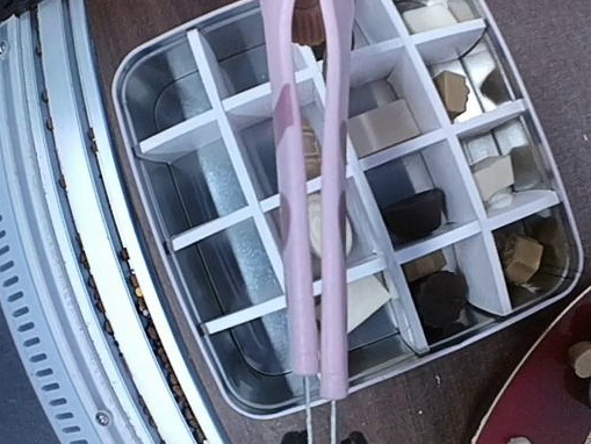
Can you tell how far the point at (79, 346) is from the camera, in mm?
221 mm
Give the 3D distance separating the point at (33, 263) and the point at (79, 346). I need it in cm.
6.4 cm
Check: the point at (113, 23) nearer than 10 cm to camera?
no
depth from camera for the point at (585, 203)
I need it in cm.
20.6 cm
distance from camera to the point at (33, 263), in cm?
22.2 cm
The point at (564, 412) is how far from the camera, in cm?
20.3 cm
